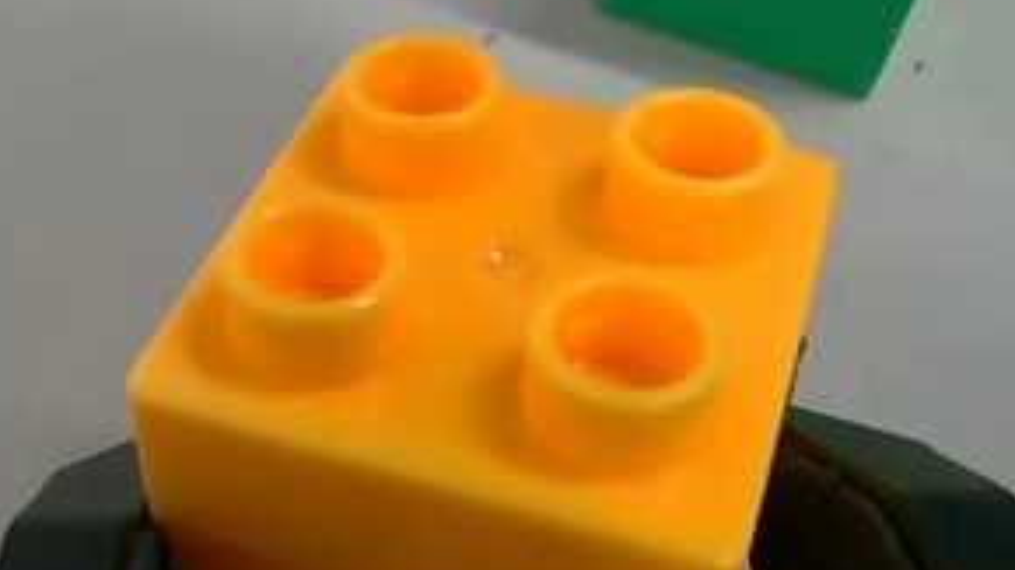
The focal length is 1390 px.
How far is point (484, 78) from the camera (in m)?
0.086
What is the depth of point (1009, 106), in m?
0.155
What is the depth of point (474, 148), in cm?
8.4
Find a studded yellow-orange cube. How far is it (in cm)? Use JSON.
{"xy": [463, 389], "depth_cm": 7.5}
